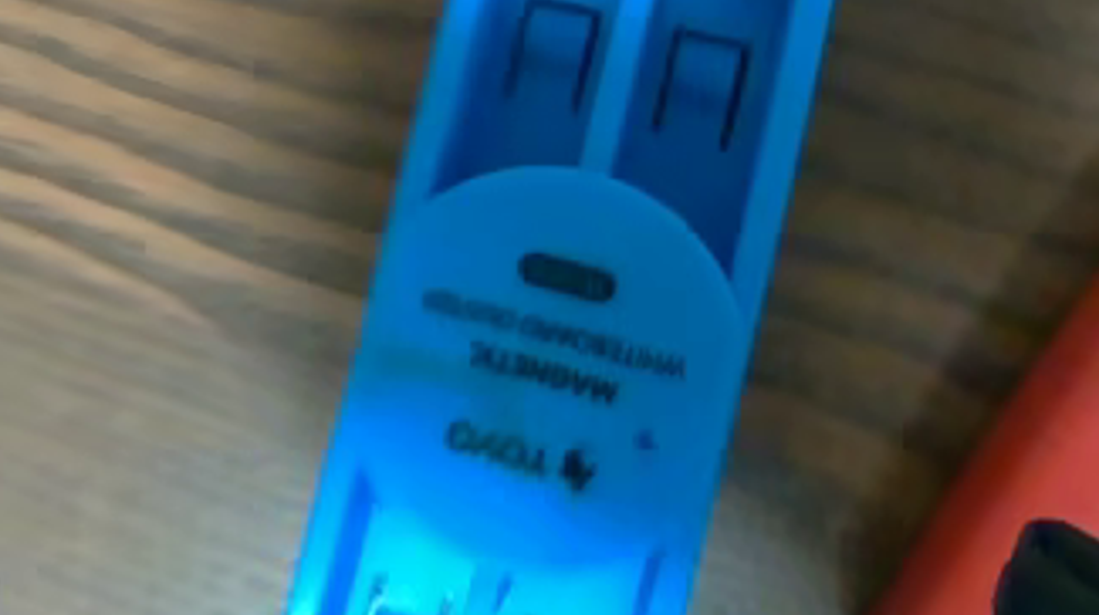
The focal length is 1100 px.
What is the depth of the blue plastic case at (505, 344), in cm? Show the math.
Real size: about 4.9 cm
Edges: (369, 310), (736, 403)
Size in pixels = sqrt((736 - 369)^2 + (403 - 310)^2) = 379 px
Depth = focal length * real size / size in pixels = 1100 * 4.9 / 379 = 14.2 cm
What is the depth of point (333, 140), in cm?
17.9
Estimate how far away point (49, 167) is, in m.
0.186
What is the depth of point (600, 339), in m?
0.143
